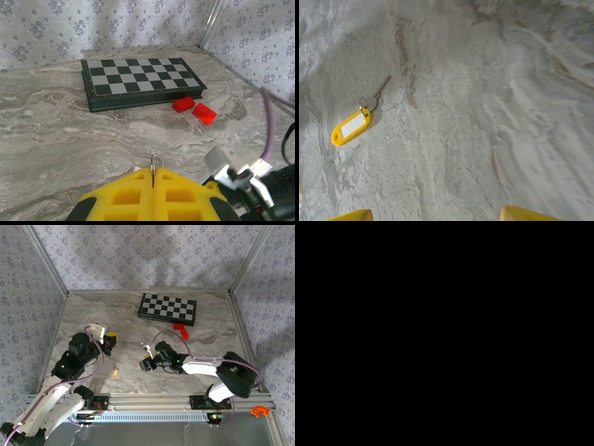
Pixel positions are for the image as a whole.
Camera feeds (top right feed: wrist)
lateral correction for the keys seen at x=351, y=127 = Left.
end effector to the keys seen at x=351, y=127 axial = 5.3 inches.
